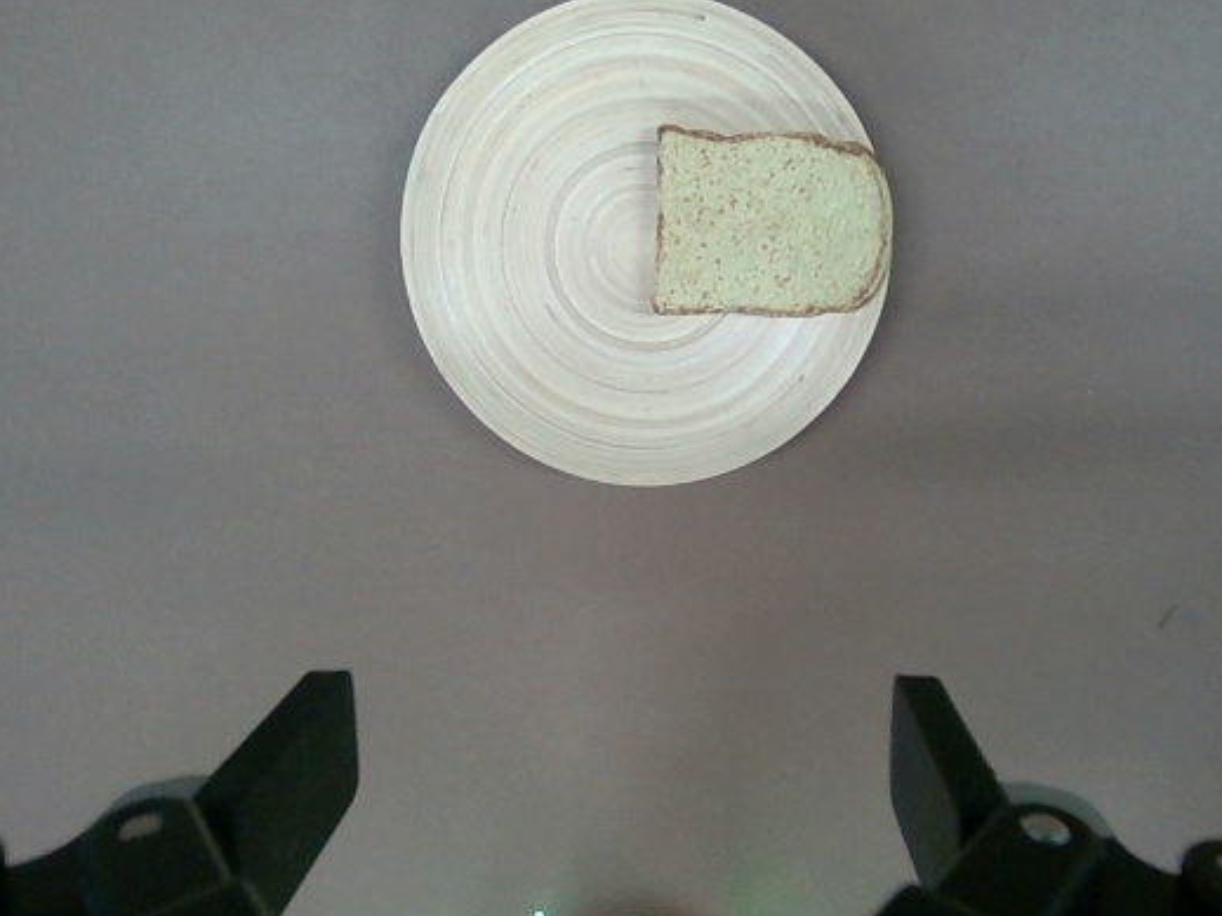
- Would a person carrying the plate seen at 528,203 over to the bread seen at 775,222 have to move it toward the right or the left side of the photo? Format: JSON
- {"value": "right"}
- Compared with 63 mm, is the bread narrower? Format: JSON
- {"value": false}
